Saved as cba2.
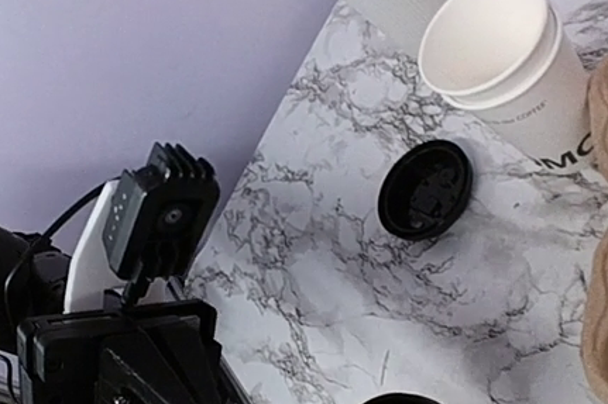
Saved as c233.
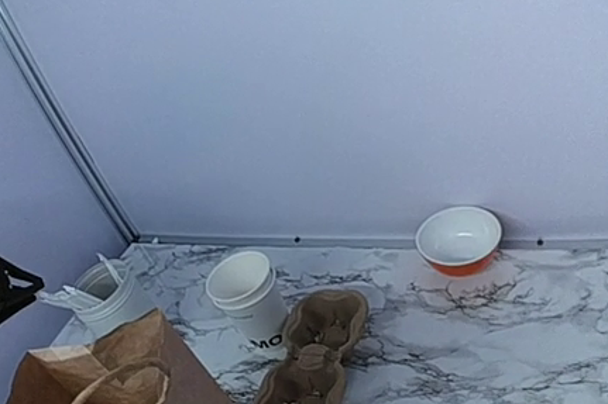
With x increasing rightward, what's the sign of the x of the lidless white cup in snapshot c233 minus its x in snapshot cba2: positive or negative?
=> negative
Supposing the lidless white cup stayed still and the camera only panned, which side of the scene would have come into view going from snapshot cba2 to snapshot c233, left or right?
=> right
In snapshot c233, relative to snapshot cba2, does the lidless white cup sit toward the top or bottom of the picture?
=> bottom
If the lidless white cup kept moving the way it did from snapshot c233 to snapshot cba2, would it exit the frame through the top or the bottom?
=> the top
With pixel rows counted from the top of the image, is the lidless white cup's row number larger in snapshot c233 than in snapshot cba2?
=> yes
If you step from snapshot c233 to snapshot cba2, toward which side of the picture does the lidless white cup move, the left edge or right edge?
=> right edge
